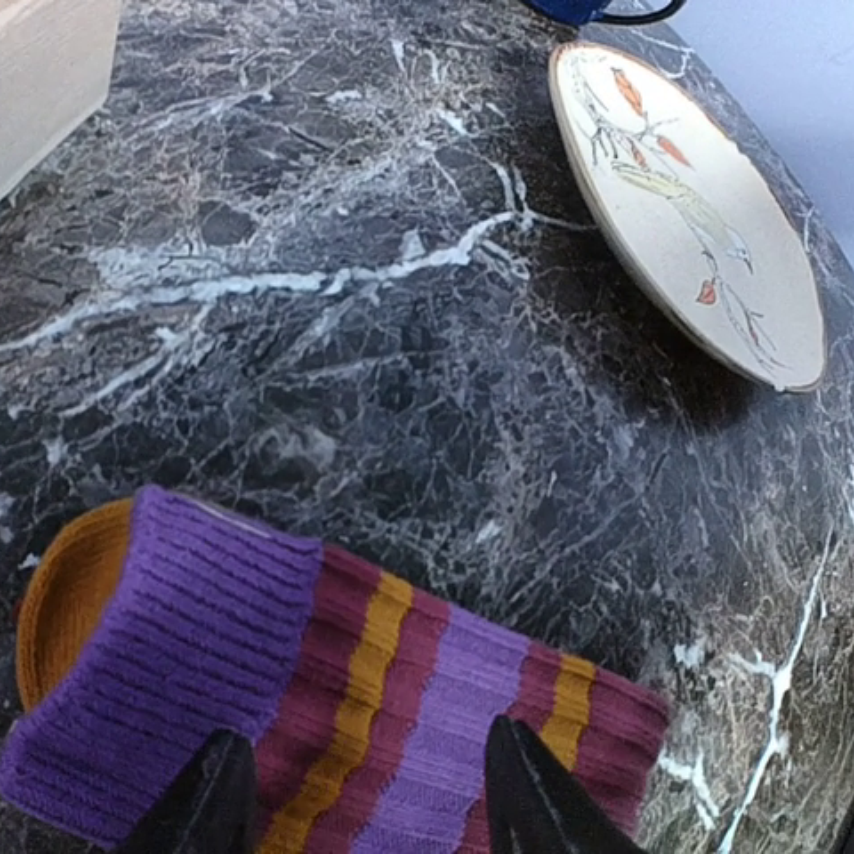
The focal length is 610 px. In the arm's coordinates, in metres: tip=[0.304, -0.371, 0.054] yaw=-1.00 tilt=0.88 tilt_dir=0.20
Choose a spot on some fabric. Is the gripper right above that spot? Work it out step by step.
Fabric: at (365, 685)
Spot straight below the gripper: (320, 734)
Error right in the picture ≈ 0.011 m
Error up in the picture ≈ 0.010 m
Picture right, in the arm's axes = (cos(yaw), sin(yaw)) = (cos(-1.00), sin(-1.00)) = (0.540, -0.841)
Picture up, in the arm's axes = (-sin(yaw), cos(yaw)) = (0.841, 0.540)
Move = error right × picture right + error up × picture up = 0.011 × (0.540, -0.841) + 0.010 × (0.841, 0.540) = (0.014, -0.004) m
New position = tip + move = (0.304, -0.371) + (0.014, -0.004) = (0.318, -0.375) m
Distance to move = √(0.014² + (-0.004)²) = 0.015 m
Lined up (within 0.02 m)? 0.015 < 0.02, so yes
